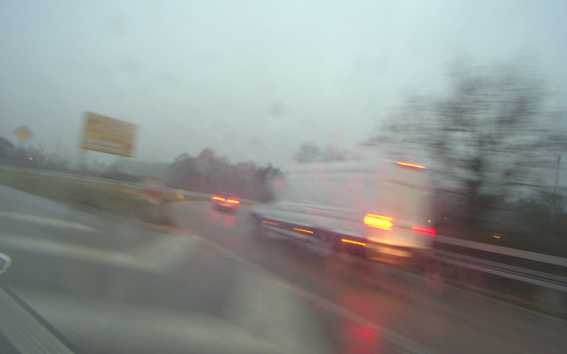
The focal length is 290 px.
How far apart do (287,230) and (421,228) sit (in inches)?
154

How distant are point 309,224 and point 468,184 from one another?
13.4 meters

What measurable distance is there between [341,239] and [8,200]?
1624 centimetres

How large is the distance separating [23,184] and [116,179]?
9454 mm

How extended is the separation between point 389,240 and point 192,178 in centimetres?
675

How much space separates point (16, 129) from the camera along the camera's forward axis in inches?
557

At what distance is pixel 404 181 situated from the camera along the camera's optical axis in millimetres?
6504

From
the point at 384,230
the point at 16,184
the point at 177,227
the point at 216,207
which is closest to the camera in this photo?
the point at 384,230

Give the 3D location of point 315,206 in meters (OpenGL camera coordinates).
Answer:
(0.88, -0.59, -8.40)

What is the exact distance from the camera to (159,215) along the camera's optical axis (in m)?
9.58

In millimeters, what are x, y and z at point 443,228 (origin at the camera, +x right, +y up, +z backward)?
(6891, -1819, -12682)

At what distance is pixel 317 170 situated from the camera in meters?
8.69

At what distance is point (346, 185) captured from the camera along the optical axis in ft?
24.7

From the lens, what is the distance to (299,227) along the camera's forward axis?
8622mm

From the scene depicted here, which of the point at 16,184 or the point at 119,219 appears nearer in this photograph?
the point at 119,219

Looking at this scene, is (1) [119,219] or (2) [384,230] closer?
(2) [384,230]

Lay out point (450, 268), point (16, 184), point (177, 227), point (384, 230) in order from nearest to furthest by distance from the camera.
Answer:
point (384, 230)
point (177, 227)
point (450, 268)
point (16, 184)

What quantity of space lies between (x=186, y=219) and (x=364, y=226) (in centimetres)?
608

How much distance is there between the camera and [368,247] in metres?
6.58

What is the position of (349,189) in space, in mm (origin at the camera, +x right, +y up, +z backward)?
(1657, -111, -7449)

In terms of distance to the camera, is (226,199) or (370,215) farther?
(226,199)

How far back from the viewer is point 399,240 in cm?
636

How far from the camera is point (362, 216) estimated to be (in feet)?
22.7
